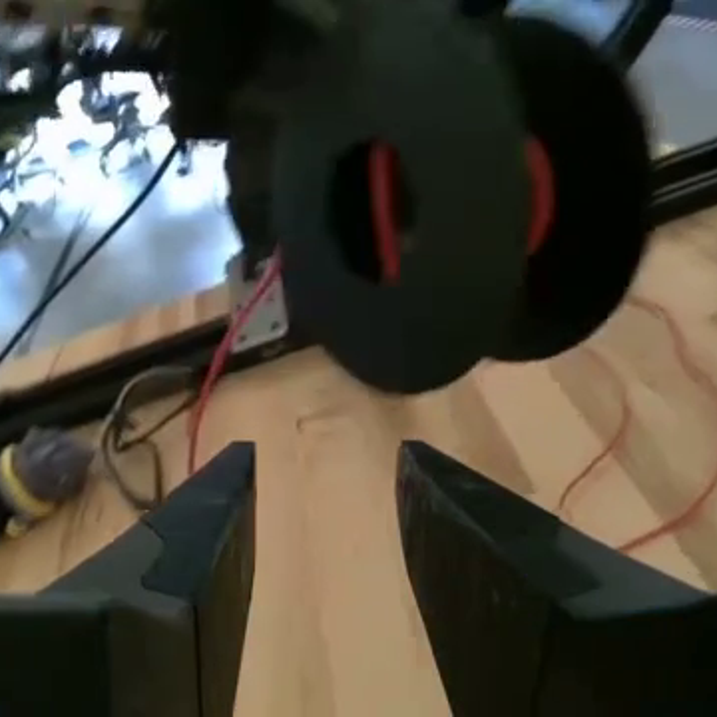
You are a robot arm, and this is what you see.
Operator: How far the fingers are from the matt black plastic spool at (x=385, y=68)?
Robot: 8.1 cm
